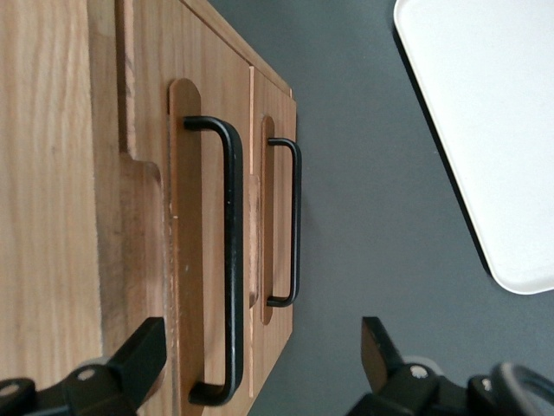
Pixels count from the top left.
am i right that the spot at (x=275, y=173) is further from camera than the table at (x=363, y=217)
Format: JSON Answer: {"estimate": false}
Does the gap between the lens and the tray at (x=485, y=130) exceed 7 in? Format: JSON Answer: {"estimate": true}
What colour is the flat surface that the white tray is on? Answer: Grey
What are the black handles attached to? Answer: The black handles are attached to the front of a wooden cabinet.
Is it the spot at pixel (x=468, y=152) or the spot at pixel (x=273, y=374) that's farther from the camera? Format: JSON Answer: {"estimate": "spot at pixel (x=273, y=374)"}
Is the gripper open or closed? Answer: The gripper is open, with its two fingers apart.
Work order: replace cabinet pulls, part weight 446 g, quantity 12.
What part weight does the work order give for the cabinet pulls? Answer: 446 g
